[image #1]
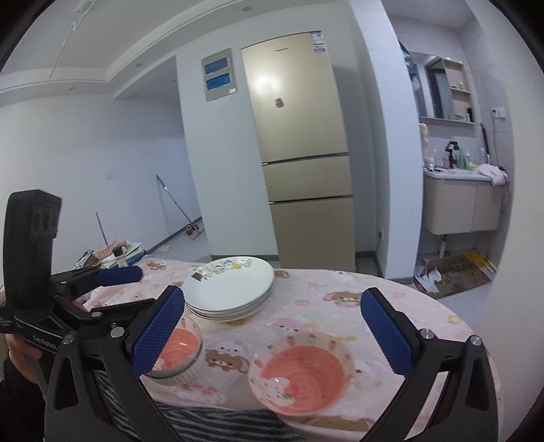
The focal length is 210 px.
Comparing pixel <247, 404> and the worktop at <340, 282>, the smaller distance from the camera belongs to pixel <247, 404>.
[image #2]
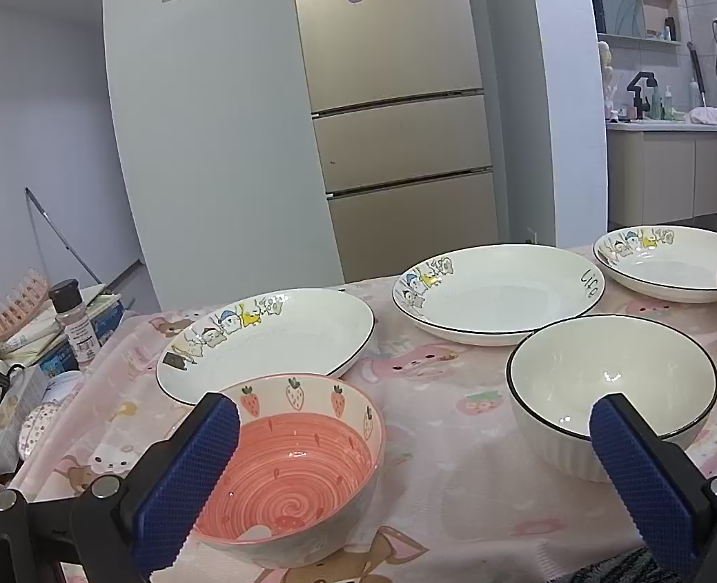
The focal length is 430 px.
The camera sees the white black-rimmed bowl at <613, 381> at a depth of 22 centimetres.
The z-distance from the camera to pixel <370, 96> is 113 centimetres.
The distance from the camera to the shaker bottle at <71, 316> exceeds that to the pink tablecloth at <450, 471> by 17 centimetres.
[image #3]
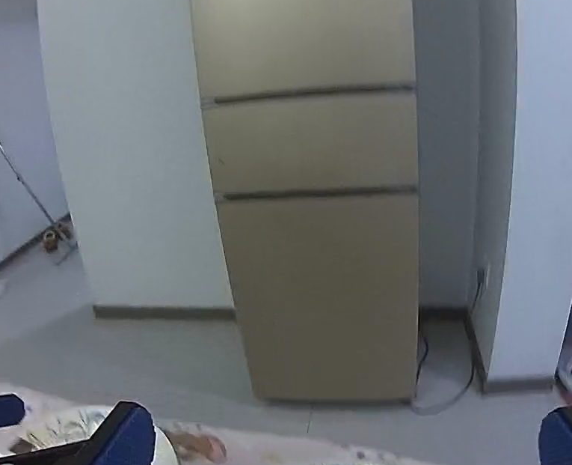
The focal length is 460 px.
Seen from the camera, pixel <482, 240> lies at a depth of 144 centimetres.
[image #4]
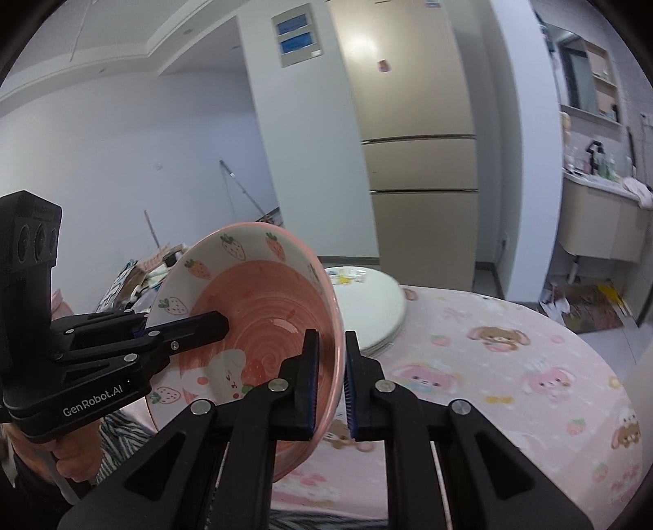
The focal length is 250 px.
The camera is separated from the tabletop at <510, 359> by 25 centimetres.
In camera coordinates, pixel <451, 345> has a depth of 30 centimetres.
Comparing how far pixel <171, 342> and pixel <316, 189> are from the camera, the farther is pixel <316, 189>.
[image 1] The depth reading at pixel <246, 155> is 175 centimetres.
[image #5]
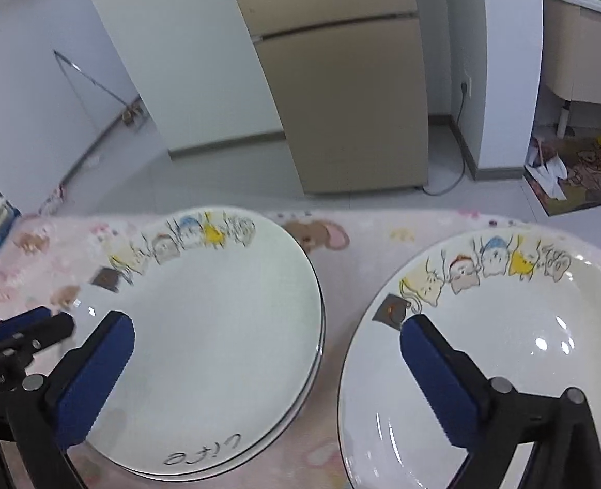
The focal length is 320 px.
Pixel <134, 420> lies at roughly 17 centimetres from the camera.
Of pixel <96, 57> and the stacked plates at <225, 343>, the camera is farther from pixel <96, 57>.
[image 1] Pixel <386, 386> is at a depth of 18 centimetres.
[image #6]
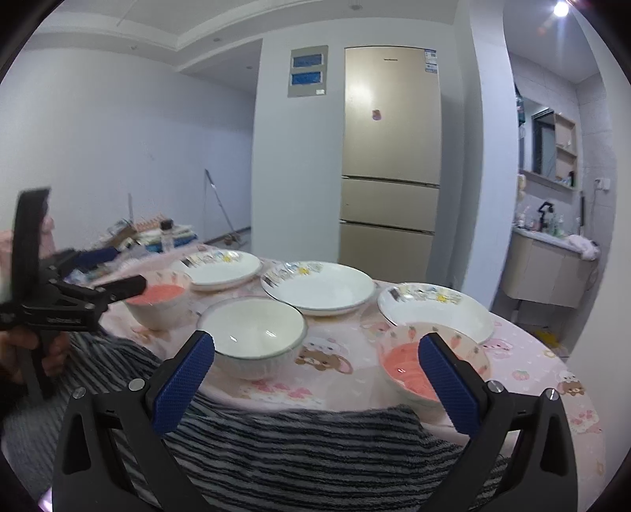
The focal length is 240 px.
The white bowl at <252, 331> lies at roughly 28 centimetres from the camera.
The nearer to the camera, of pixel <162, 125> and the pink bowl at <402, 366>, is the pink bowl at <402, 366>.
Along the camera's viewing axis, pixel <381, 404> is 21 centimetres out.
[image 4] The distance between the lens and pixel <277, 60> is 132 centimetres.
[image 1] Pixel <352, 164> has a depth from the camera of 155 centimetres.
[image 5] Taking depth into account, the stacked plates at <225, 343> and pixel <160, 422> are 7 centimetres apart.
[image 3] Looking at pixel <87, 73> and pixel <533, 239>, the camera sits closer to pixel <533, 239>.
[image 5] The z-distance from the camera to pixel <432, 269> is 19 centimetres.
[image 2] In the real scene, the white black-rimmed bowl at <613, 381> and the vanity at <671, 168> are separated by 162 centimetres, point to point.
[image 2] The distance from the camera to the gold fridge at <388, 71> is 111 centimetres.
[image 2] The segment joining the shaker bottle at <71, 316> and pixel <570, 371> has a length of 48 centimetres.
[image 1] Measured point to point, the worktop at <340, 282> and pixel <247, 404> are 32 centimetres apart.
